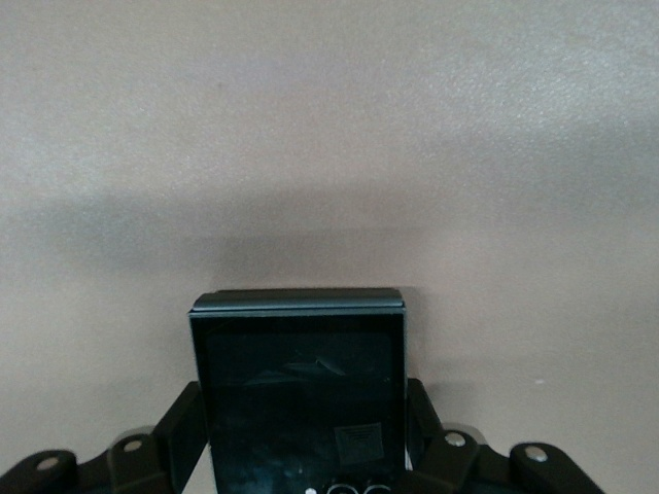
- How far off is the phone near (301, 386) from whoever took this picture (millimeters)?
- 130 millimeters, roughly.
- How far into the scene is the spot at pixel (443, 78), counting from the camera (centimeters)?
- 12.4 centimeters.
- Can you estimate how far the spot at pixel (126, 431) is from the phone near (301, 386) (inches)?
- About 3.3 inches apart.
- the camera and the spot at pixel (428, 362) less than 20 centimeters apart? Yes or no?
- yes
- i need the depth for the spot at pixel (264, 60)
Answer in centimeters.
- About 12.7 centimeters from the camera.
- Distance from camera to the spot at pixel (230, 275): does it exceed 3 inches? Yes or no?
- yes
